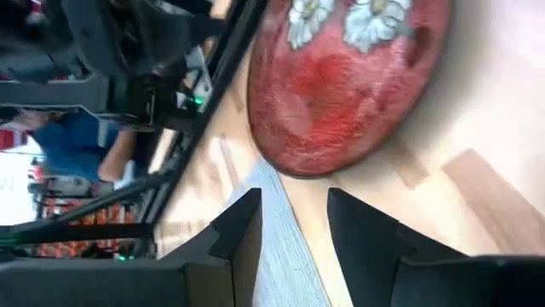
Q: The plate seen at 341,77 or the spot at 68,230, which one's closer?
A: The plate seen at 341,77.
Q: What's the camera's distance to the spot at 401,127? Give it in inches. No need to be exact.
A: About 7 in.
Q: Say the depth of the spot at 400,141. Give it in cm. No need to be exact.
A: About 19 cm.
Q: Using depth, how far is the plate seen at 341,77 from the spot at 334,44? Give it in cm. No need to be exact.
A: About 3 cm.
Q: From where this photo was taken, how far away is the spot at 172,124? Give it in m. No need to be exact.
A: About 0.44 m.
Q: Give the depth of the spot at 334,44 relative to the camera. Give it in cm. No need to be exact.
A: About 24 cm.
